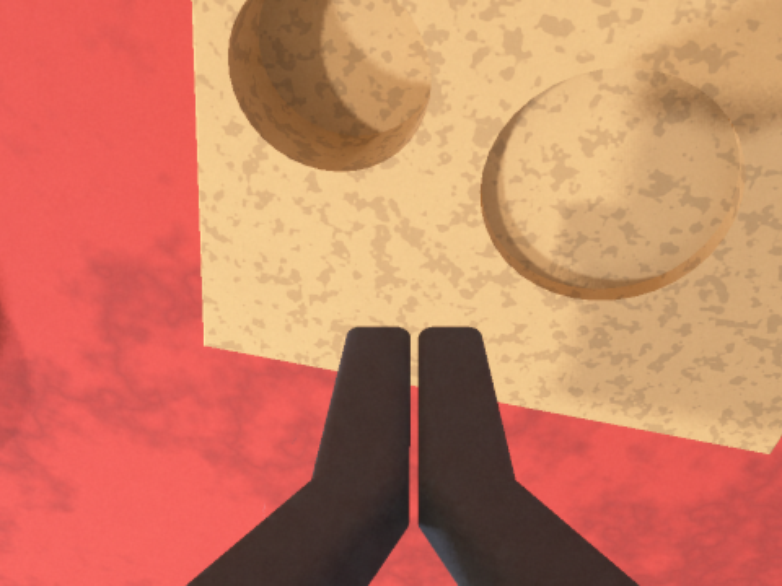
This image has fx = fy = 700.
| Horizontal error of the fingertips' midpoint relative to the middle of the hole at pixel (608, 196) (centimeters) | 3 |
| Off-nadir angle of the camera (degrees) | 36 |
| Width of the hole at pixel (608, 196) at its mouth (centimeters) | 4 |
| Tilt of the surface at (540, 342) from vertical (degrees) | 90 |
